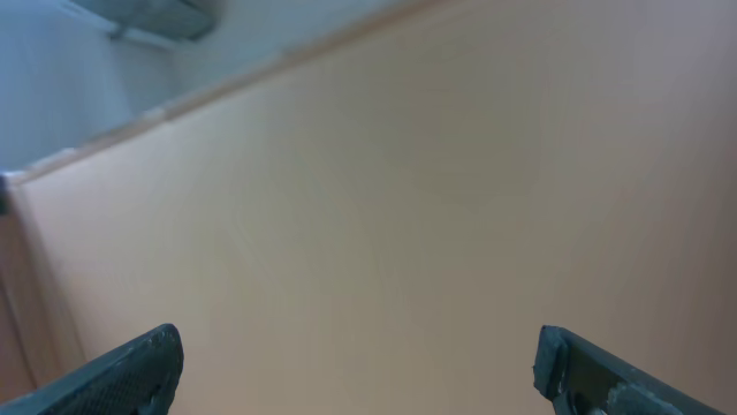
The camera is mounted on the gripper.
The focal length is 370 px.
> Estimate the camera's range to the surface at column 510, row 69.
a: 81.3 cm
b: 54.9 cm
b
> What is the Euclidean distance between the surface at column 510, row 69 and the surface at column 124, row 225?
a: 84.6 cm
b: 124.1 cm
a
> the camera and the surface at column 124, row 225 less than 50 cm apart?
a: Yes
b: No
b
> The surface at column 220, row 392 nearer to the lens than the surface at column 446, row 81?
a: No
b: Yes
a
> I'm wondering how far the surface at column 675, row 243 is from the surface at column 446, row 81.
a: 96.8 cm
b: 61.8 cm
c: 39.4 cm
c
> From where this photo was taken, how far away is the surface at column 675, row 243?
a: 24.8 cm
b: 50.7 cm
b
> How far off is the surface at column 720, row 107 from the surface at column 220, row 392?
a: 31.2 cm
b: 17.5 cm
c: 55.8 cm
d: 99.7 cm
d
> Less than 26 cm between the lens and the surface at column 483, row 336?
a: No
b: Yes
a
